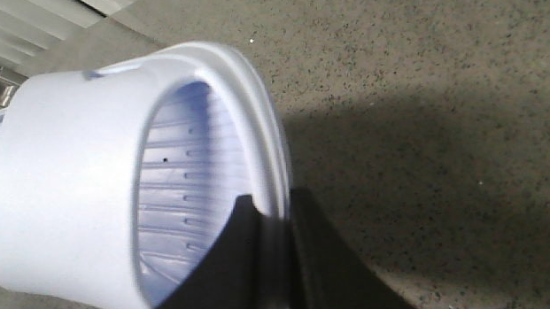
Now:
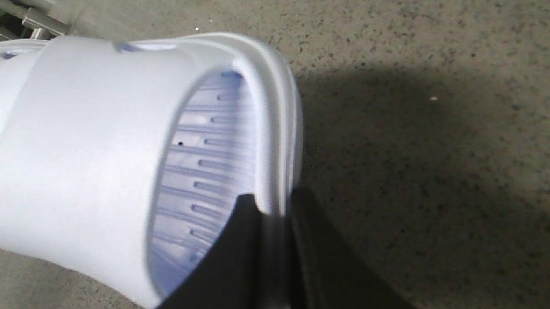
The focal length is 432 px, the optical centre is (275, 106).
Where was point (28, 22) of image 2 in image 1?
[1, 80]
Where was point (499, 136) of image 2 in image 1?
[415, 123]
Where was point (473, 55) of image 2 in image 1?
[395, 73]
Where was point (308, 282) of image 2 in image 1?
on the gripper
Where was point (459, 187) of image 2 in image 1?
[392, 159]
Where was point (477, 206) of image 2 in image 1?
[404, 169]
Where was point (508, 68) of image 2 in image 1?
[417, 79]
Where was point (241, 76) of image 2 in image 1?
moved
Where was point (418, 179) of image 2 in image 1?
[366, 159]
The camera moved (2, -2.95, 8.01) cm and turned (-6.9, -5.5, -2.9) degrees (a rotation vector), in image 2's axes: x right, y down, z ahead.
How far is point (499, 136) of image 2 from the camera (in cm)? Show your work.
Same point in image 1: (415, 123)
Lens distortion: small
With the camera's turn undone = (415, 123) rotated by (6.9, 5.5, 2.9) degrees = (463, 79)
Shift in y = 79 - 136 = -57 px
Pixels from centre = 79 - 106 = -27 px
Depth = (focal length * move down - pixels from centre * move ahead) / shift = (432 * (-2.95) - (-27) * 8.01) / (-57) = (-1274.4 - (-216.27)) / (-57) = -1058.13 / (-57) = 18.6 cm
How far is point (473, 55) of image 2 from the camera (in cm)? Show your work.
Same point in image 1: (395, 73)
Lens distortion: small
With the camera's turn undone = (395, 73) rotated by (6.9, 5.5, 2.9) degrees = (446, 25)
Shift in y = 25 - 55 = -30 px
Pixels from centre = 25 - 106 = -81 px
Depth = (focal length * move down - pixels from centre * move ahead) / shift = (432 * (-2.95) - (-81) * 8.01) / (-30) = (-1274.4 - (-648.81)) / (-30) = -625.59 / (-30) = 20.9 cm
